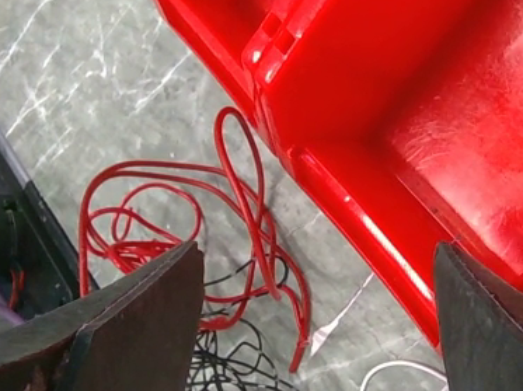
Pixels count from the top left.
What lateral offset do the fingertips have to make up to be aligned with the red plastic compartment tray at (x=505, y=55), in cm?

Just about 7.2 cm to the right.

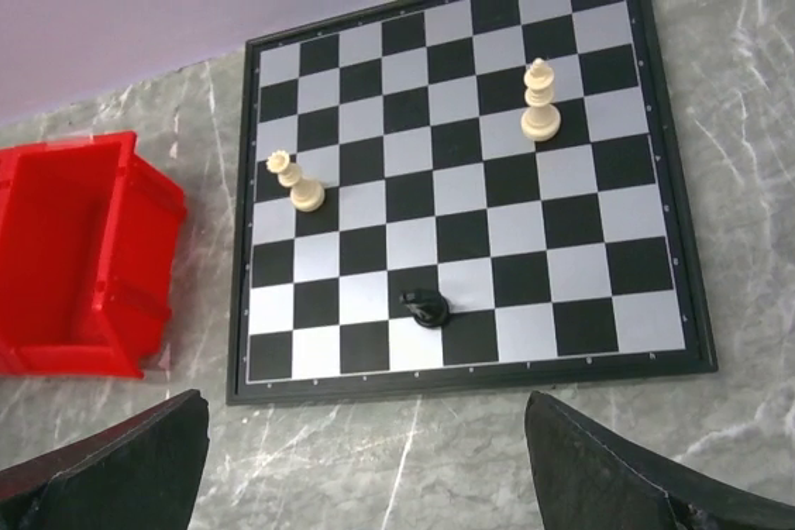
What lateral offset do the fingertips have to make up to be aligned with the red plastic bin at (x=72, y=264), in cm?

Just about 27.3 cm to the left.

